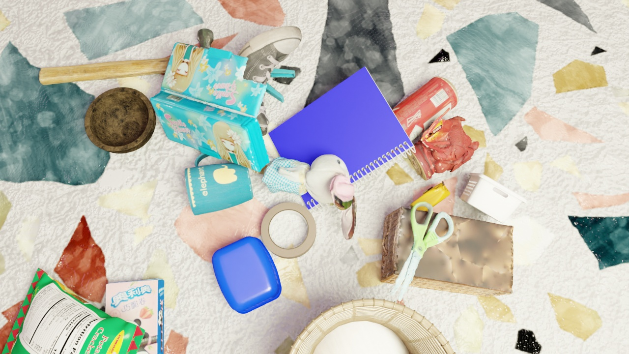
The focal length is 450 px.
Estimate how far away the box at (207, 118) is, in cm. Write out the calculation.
Opposite edges: (176, 43), (260, 170)
Real size ≈ 24.8 cm
Size in pixels = sqrt((260 - 176)^2 + (170 - 43)^2) = 152 px
Depth = focal length * real size / size in pixels = 450 * 24.8 / 152 = 73.4 cm
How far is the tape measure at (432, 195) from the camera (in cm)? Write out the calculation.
Opposite edges: (411, 207), (444, 184)
Real size ≈ 7.0 cm
Size in pixels = sqrt((444 - 411)^2 + (207 - 184)^2) = 40 px
Depth = focal length * real size / size in pixels = 450 * 7.0 / 40 = 78.8 cm
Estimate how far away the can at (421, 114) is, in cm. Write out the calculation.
Opposite edges: (402, 127), (452, 85)
Real size ≈ 11.7 cm
Size in pixels = sqrt((452 - 402)^2 + (127 - 85)^2) = 65 px
Depth = focal length * real size / size in pixels = 450 * 11.7 / 65 = 81.0 cm
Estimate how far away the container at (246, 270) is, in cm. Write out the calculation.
Opposite edges: (232, 243), (261, 306)
Real size ≈ 11.4 cm
Size in pixels = sqrt((261 - 232)^2 + (306 - 243)^2) = 69 px
Depth = focal length * real size / size in pixels = 450 * 11.4 / 69 = 74.3 cm
